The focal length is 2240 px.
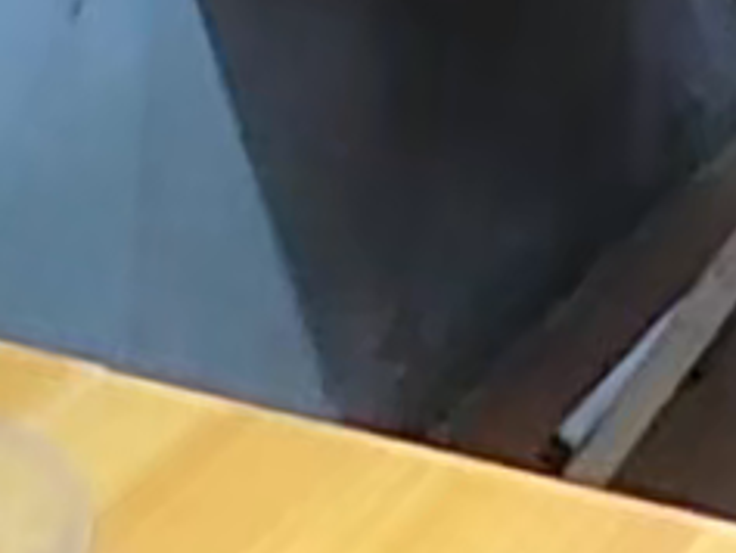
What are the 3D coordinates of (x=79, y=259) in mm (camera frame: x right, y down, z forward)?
(-149, -9, 1153)

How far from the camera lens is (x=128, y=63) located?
1.155m

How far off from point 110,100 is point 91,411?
0.471 m

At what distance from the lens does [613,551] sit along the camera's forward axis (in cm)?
60.3

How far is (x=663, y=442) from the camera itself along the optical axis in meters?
1.458

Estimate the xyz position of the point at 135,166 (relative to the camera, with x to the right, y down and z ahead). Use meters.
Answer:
(-0.122, -0.058, 1.167)

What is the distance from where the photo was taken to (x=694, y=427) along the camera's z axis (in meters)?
1.454

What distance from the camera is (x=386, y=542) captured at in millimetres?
613

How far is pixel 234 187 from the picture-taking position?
4.051ft

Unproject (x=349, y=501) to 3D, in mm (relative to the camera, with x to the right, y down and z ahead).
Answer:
(-5, 63, 627)

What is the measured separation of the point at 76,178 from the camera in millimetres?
1139

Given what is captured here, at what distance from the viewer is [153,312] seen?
119.3cm

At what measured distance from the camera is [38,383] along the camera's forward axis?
0.705 meters
